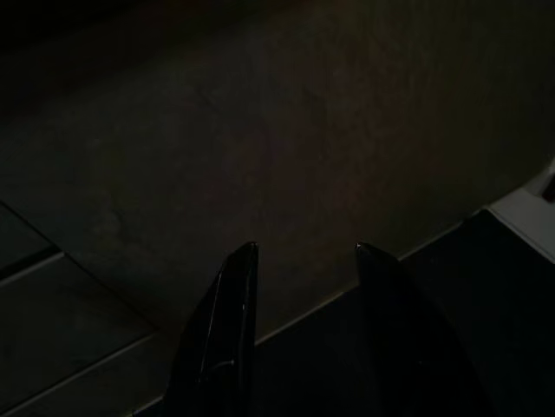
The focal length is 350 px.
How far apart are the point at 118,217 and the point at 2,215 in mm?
96

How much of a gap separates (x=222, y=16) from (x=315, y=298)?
595 millimetres

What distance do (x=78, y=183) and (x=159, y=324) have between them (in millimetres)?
292

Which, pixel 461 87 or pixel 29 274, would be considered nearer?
pixel 29 274

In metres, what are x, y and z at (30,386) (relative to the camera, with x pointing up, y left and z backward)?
(-0.265, 0.349, -0.494)

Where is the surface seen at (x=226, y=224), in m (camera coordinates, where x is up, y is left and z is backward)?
(-0.032, 0.065, -0.451)

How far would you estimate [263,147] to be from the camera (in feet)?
1.29

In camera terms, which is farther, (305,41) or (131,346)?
(131,346)

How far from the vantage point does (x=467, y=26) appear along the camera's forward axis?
1.384ft

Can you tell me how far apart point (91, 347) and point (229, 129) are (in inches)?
14.79

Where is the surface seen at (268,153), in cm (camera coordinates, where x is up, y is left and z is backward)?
(5.3, 1.1, -40.4)

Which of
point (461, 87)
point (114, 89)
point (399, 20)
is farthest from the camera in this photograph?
point (461, 87)

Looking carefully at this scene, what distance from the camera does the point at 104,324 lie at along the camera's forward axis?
0.47 metres

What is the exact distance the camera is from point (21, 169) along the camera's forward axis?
288 mm

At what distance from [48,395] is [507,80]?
84.8 cm

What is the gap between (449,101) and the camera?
1.645 feet

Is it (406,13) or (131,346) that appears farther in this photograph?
(131,346)

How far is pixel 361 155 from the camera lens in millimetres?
488

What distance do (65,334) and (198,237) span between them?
21.5 centimetres

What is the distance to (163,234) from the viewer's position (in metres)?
0.41

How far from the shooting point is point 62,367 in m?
0.50

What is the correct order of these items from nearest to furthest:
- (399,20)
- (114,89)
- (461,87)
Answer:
(114,89)
(399,20)
(461,87)

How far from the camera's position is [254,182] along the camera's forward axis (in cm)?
42.5
